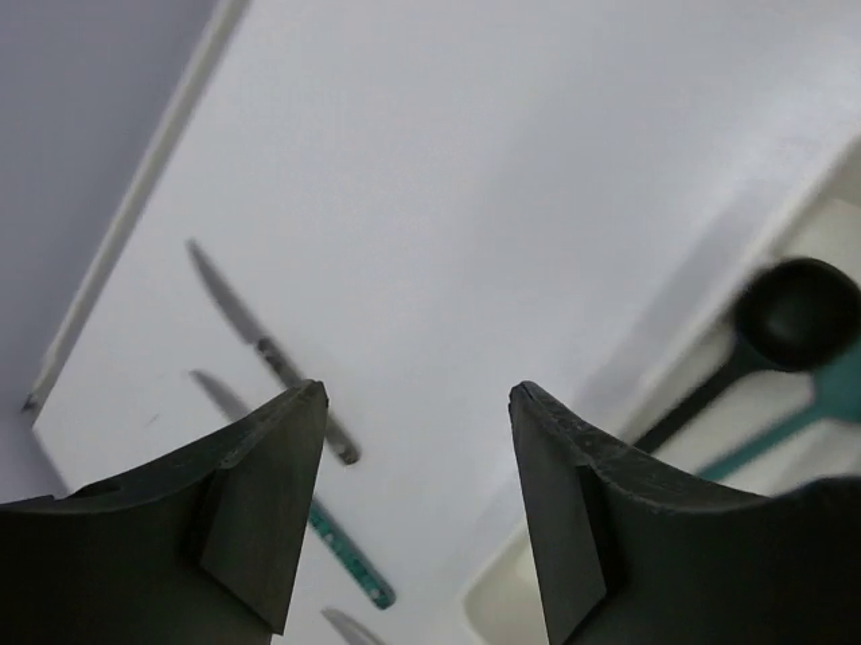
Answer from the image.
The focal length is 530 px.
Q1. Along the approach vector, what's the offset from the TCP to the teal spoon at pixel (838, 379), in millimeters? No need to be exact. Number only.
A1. 44

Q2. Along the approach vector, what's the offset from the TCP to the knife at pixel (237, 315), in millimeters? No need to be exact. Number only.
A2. 181

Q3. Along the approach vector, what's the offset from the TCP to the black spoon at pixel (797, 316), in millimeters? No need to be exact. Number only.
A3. 58

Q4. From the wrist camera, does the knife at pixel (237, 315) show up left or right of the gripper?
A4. left

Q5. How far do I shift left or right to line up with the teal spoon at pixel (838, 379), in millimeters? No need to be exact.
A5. 182 right

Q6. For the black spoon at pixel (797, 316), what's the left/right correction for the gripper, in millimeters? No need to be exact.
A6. 156 right

